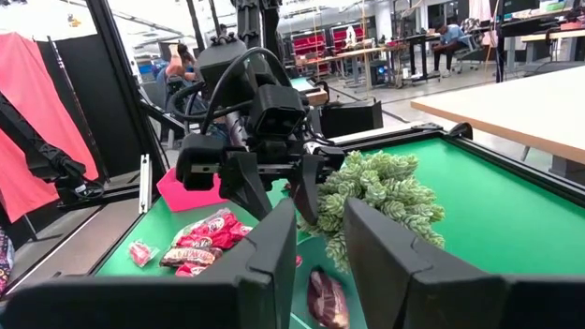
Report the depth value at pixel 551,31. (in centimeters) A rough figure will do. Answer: around 278 centimeters
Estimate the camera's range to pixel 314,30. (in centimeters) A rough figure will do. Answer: around 479 centimeters
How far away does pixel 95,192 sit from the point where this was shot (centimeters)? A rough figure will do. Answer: around 84 centimeters
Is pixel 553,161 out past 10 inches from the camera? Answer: yes
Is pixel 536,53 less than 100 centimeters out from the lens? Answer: no
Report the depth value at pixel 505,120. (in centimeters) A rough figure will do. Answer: around 72 centimeters
